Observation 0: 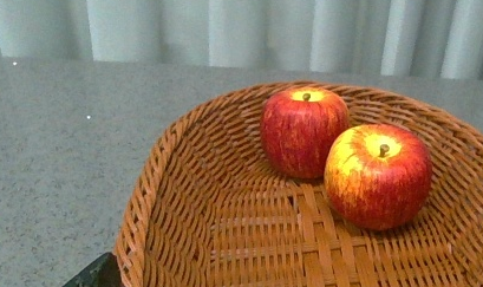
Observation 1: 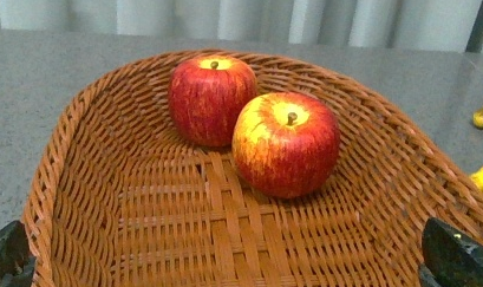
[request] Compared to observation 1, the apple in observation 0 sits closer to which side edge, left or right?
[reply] right
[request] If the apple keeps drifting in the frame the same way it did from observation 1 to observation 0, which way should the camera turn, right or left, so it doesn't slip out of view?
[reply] right
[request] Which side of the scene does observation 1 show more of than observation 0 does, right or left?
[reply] right
